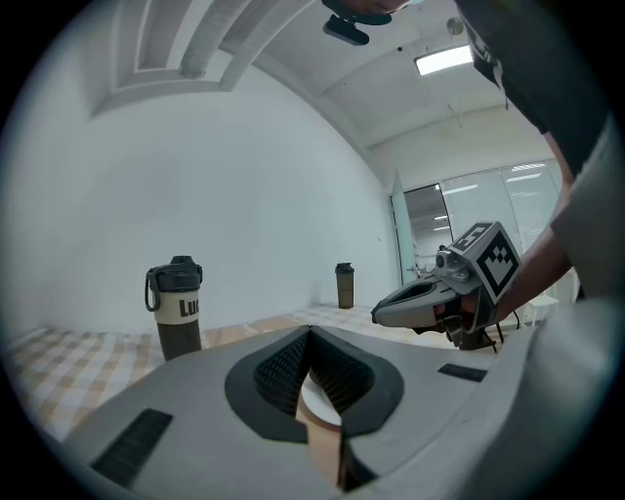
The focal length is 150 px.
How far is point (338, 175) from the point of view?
44.22 inches

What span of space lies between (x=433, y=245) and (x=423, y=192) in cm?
99.1

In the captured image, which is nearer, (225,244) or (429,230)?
(225,244)

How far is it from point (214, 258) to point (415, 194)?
3.103m

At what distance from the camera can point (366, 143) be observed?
2290 millimetres

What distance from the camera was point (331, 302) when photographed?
78.0 cm

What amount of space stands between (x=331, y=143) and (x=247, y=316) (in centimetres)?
142.5

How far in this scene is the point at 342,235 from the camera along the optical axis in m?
1.030

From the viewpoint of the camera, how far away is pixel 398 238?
2.148m

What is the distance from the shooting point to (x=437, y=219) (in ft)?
7.140

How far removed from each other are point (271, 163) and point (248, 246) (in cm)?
43.5

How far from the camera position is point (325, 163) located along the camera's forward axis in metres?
1.007

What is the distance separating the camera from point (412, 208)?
2397 millimetres

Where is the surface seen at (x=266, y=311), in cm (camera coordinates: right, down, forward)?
(-18.7, 24.3, 54.6)

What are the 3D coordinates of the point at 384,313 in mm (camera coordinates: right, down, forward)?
(89, 81, 166)

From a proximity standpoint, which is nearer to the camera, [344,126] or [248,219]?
[248,219]

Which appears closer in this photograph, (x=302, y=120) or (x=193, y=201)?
(x=193, y=201)

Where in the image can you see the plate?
(318, 402)
